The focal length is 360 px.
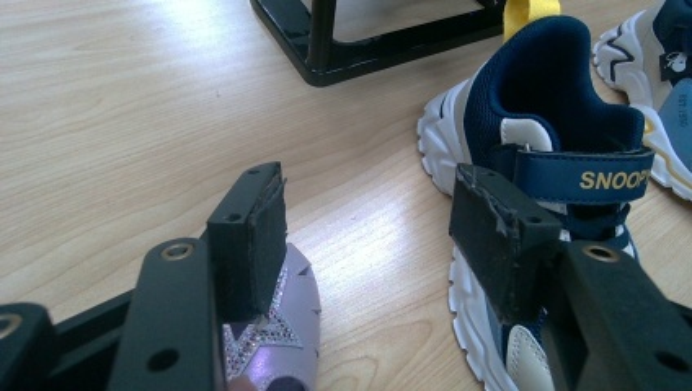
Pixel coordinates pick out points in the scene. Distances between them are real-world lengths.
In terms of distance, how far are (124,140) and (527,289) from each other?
0.24 metres

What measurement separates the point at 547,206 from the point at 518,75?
81 mm

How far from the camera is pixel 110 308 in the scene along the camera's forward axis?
0.07 meters

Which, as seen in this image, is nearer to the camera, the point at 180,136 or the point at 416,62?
the point at 180,136

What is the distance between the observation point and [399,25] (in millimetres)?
339

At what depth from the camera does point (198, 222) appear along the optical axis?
20.7cm

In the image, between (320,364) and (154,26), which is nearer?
(320,364)

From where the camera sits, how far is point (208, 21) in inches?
11.96

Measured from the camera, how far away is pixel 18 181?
20.6 cm

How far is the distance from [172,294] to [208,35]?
0.955 feet

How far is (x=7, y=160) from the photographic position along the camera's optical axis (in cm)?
21.2

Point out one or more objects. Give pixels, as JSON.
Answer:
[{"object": "sneaker", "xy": [557, 123]}]

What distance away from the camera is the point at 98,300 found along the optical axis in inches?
7.02

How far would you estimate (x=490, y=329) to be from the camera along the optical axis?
0.17m

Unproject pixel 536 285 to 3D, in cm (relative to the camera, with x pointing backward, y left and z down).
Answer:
(-7.9, -4.3, 2.0)

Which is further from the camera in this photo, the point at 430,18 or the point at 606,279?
the point at 430,18

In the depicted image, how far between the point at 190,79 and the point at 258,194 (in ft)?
0.72

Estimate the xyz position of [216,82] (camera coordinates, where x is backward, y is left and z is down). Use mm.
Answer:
(-267, 98, -86)
